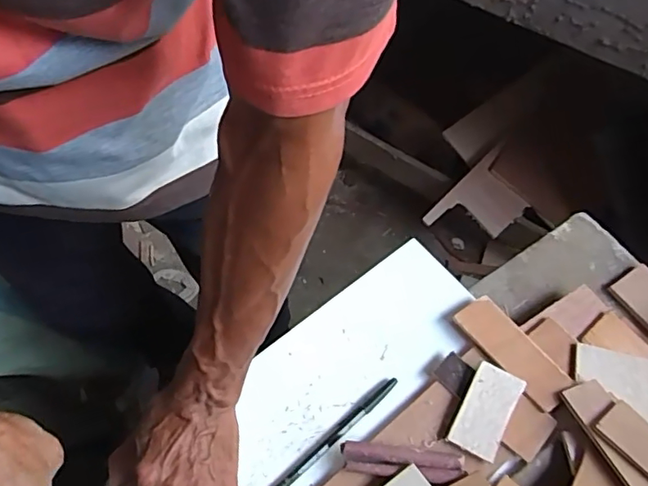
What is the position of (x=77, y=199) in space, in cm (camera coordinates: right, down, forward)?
(-19.9, -3.5, 43.0)

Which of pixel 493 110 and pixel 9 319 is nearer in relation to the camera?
pixel 9 319

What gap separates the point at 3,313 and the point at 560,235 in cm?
84.5

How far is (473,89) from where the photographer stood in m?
1.15

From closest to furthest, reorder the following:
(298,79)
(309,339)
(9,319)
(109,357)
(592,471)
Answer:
(298,79), (592,471), (309,339), (9,319), (109,357)

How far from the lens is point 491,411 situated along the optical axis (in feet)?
1.53

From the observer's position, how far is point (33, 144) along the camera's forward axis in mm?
348

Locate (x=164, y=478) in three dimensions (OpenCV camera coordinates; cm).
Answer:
(-12.1, 17.7, 39.7)

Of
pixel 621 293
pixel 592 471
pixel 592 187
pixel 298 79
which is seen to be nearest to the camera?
pixel 298 79

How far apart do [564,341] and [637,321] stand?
0.10 meters

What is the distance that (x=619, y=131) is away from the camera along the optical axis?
1.12 meters

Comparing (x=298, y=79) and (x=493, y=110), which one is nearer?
(x=298, y=79)

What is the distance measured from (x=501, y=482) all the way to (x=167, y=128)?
0.39 m

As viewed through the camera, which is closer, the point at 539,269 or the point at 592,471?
the point at 592,471

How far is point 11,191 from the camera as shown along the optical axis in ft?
1.38

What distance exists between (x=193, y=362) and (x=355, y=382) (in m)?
0.16

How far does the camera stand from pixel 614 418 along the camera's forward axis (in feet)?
1.50

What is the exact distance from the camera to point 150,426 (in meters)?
0.42

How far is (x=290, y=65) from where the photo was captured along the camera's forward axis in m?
0.24

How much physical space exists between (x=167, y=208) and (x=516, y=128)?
0.85 m

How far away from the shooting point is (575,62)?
1080mm

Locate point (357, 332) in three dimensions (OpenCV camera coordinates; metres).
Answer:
(0.030, 0.085, 0.516)

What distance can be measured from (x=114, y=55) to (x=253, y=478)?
1.105 ft
